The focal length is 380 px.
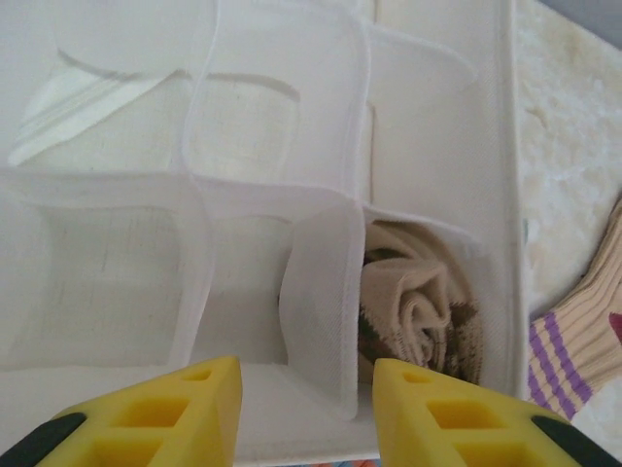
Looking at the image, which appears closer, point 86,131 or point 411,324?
point 411,324

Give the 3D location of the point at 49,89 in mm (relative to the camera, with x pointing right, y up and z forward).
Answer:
(-124, 71, 183)

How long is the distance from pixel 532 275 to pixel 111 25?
0.329 metres

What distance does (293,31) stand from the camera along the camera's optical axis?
17.3 cm

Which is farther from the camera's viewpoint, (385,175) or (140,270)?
(385,175)

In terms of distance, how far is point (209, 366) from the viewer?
0.084m

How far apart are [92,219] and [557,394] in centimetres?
33.9

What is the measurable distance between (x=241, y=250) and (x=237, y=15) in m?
0.117

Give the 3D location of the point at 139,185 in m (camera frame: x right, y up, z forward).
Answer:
(-0.082, 0.025, 0.189)

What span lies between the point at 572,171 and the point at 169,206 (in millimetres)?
349

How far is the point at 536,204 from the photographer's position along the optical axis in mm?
320

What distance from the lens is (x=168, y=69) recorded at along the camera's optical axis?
0.198 m

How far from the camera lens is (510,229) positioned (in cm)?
15.6

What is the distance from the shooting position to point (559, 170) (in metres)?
0.336

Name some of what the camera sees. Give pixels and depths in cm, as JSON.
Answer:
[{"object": "white box", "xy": [510, 195], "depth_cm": 15.8}]

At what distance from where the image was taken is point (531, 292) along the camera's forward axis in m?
0.306

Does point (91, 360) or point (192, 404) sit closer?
point (192, 404)

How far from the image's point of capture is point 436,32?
0.655 feet
